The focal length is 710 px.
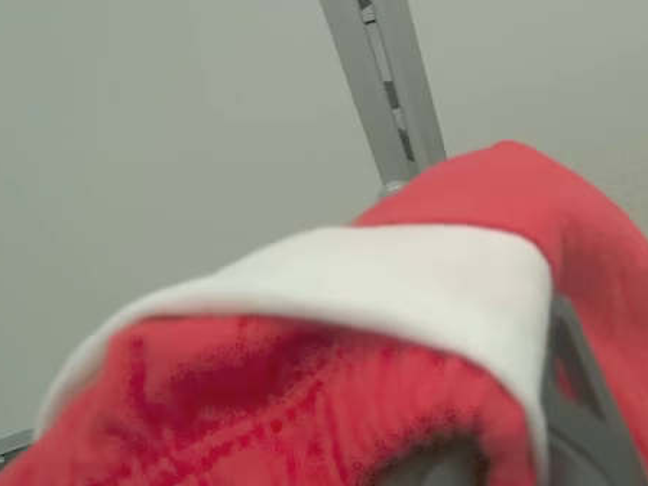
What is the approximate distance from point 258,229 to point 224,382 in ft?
2.33

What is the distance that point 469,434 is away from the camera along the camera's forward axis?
0.252ft

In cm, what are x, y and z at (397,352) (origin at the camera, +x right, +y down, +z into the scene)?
(0.9, 1.3, 8.4)

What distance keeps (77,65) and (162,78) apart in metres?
0.07

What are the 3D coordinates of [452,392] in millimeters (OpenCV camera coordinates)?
(14, 17, 78)

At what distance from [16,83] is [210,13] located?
186 mm

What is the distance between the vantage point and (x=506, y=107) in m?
0.75

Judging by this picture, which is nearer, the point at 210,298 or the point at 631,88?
the point at 210,298

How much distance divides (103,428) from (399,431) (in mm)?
38

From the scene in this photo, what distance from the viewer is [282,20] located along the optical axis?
70.5 centimetres

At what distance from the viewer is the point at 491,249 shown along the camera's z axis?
0.09m

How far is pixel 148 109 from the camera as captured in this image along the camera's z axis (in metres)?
0.74

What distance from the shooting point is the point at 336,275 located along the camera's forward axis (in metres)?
0.09

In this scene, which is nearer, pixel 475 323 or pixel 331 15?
pixel 475 323

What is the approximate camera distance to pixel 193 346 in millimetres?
92

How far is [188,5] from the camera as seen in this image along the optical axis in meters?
0.70

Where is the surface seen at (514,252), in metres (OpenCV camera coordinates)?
(0.026, 0.001, 0.095)

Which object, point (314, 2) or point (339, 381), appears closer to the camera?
point (339, 381)

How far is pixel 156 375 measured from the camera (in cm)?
9.3

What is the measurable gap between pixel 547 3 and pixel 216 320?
70.0cm

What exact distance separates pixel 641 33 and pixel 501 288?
2.427 feet
